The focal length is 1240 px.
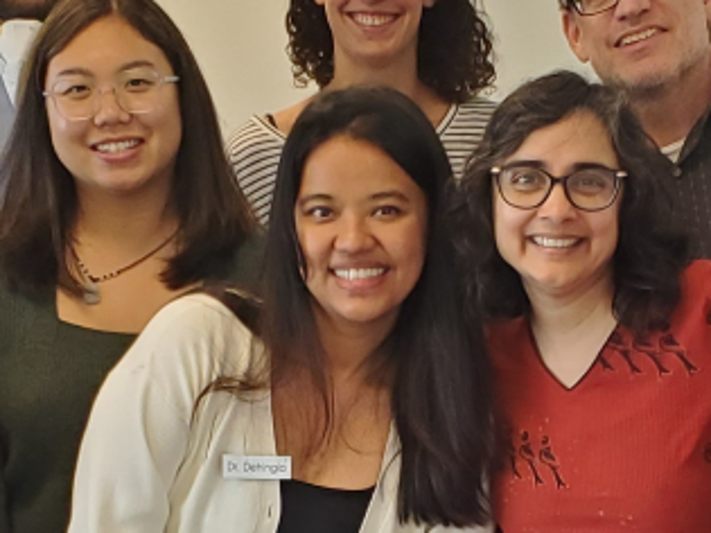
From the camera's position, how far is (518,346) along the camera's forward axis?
196cm

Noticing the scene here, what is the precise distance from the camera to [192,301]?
1.91 meters

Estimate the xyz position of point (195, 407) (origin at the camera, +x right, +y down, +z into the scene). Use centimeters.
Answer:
(-24, 21, 185)

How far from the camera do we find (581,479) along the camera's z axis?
1.80 meters

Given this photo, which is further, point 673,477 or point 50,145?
point 50,145

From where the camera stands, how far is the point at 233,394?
188cm

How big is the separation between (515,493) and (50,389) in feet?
2.41

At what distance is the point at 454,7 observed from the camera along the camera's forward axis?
275 cm

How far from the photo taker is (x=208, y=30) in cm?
482

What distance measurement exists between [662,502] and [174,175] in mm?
970

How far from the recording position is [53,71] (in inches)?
80.4

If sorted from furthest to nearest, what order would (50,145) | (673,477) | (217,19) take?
(217,19)
(50,145)
(673,477)

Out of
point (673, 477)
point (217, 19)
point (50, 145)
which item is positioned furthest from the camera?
point (217, 19)

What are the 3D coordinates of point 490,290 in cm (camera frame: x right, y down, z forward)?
(21, 4, 196)

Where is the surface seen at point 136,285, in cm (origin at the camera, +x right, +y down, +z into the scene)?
(-36, 3, 206)

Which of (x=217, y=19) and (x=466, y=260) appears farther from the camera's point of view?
(x=217, y=19)

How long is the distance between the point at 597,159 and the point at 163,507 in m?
0.82

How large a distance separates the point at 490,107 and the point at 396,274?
91 centimetres

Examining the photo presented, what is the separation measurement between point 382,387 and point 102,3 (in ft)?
2.57

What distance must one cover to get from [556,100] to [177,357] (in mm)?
693

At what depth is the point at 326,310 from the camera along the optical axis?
1.97m

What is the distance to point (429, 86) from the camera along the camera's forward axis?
2.75 metres

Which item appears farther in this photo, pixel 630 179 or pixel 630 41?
pixel 630 41
